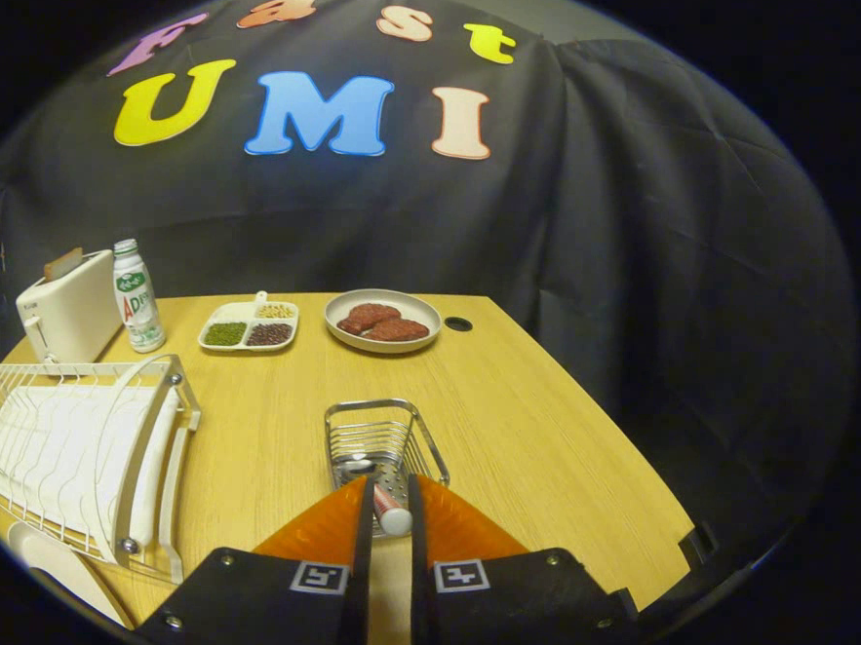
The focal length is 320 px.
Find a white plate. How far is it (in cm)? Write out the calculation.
Pixel: (415, 311)
Endpoints: (327, 320), (440, 320)
Apparent size = 440 - 327 = 113 px
Real size: about 18.7 cm
Distance = focal length * real size / apparent size = 320 * 18.7 / 113 = 53.0 cm
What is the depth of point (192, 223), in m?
0.587
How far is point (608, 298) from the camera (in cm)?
72.0
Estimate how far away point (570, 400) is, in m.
0.374
